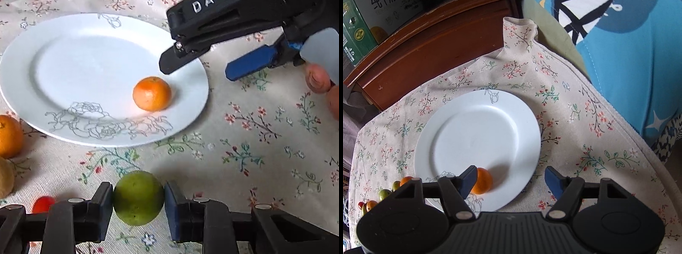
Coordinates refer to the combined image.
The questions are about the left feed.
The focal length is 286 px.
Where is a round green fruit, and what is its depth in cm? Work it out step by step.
Pixel: (137, 202)
Edge pixels: (138, 170), (138, 225)
Size in pixels = 225 − 170 = 55 px
Physical size ≈ 2.9 cm
Depth = focal length × physical size / size in pixels = 286 × 2.9 / 55 = 15.1 cm
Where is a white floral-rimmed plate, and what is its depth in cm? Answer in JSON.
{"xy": [64, 70], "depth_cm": 27.0}
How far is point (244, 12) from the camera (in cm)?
13.5
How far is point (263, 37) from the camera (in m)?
0.286
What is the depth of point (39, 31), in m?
0.296
